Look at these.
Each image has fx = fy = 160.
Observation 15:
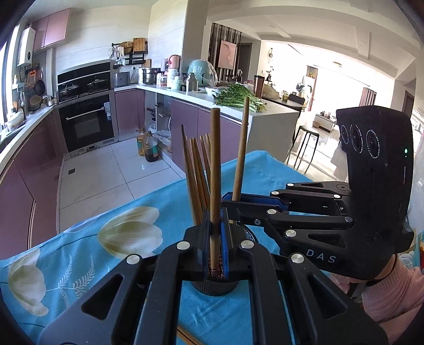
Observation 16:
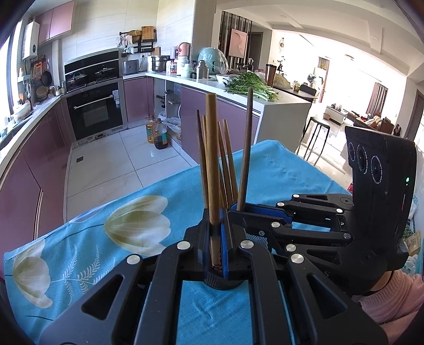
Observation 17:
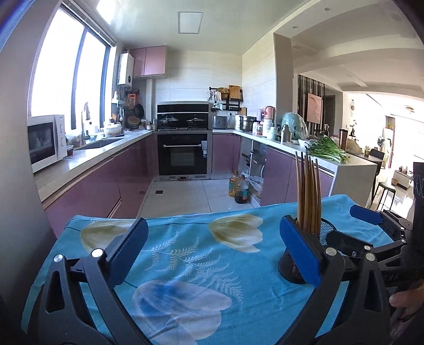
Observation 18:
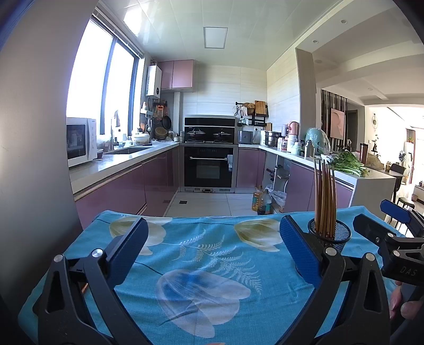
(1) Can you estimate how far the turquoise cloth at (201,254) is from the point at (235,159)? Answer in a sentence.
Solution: The actual distance between the point at (235,159) and the turquoise cloth at (201,254) is close to 2.26 meters.
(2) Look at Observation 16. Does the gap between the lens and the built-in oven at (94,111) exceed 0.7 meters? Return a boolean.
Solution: True
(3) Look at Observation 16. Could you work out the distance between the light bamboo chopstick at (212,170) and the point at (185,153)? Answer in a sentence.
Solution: Measured in 3D, the distance from the light bamboo chopstick at (212,170) to the point at (185,153) is 1.55 meters.
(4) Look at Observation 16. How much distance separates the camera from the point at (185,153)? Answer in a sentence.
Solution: The image puts the point at (185,153) at a depth of 1.62 meters.
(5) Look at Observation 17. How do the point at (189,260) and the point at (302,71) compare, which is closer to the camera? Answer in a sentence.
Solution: For the point at (189,260) versus the point at (302,71), closer to the camera is the point at (189,260).
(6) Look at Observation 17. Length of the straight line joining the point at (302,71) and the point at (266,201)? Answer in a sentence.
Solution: The real-world distance between the point at (302,71) and the point at (266,201) is approximately 3.02 meters.
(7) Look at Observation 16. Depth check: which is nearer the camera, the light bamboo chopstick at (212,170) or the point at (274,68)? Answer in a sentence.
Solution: Out of the light bamboo chopstick at (212,170) and the point at (274,68), closest to the camera is the light bamboo chopstick at (212,170).
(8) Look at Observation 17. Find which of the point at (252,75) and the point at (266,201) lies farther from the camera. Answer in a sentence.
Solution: When the point at (252,75) and the point at (266,201) are compared by camera distance, the farther is the point at (252,75).
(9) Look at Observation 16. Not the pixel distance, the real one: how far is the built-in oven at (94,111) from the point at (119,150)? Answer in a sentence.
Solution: A string stretched from the built-in oven at (94,111) to the point at (119,150) would measure 0.71 meters.
